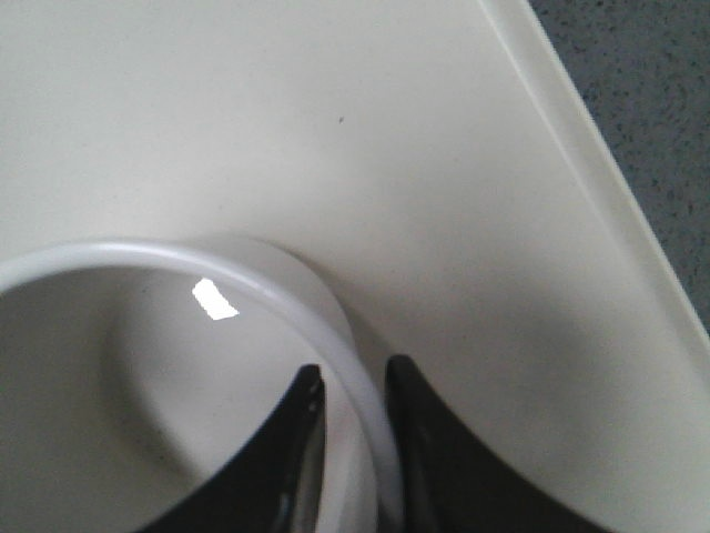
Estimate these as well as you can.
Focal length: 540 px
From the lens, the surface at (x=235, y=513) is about sixty-five millimetres away.
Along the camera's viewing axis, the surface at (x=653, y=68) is two hundred four millimetres out.
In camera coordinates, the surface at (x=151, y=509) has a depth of one hundred fifty-nine millimetres.
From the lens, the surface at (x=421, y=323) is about one hundred ninety-one millimetres away.
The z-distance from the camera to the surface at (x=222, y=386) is one hundred seventy-nine millimetres.
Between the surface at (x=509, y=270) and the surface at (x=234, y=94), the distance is one hundred thirteen millimetres.
